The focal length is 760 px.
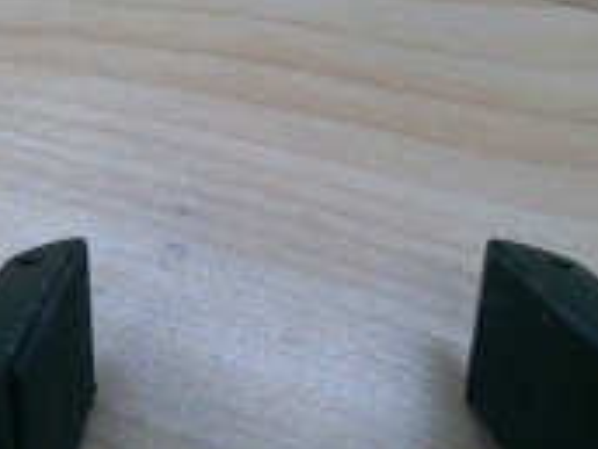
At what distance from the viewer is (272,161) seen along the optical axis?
0.134 meters

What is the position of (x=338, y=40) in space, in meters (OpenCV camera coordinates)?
(0.007, -0.035, 0.150)

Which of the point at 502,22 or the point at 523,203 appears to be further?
the point at 502,22

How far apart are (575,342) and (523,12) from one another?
0.099 m

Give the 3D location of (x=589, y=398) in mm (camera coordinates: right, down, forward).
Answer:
(28, 17, 75)

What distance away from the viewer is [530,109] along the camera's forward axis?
0.146m

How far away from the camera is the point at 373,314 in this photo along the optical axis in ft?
0.397

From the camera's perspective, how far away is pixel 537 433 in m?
0.084

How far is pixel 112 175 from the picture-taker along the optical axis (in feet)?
0.425

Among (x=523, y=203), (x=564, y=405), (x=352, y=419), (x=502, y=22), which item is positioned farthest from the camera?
(x=502, y=22)

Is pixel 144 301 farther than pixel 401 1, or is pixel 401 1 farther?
pixel 401 1

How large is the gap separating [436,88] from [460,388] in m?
0.058

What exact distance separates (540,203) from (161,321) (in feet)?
0.223

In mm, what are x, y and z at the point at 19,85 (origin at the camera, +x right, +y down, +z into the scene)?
(-52, -26, 138)

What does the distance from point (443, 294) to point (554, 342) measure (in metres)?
0.043

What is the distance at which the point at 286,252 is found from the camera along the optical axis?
0.125 metres

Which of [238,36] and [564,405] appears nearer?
[564,405]

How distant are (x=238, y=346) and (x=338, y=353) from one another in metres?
0.016

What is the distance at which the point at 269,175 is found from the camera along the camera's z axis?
133mm

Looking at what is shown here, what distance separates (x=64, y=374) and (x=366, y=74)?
3.50 inches

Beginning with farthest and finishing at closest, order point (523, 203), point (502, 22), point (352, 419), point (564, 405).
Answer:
point (502, 22), point (523, 203), point (352, 419), point (564, 405)

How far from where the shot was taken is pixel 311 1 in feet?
0.509

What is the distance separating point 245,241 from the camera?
12.5 centimetres
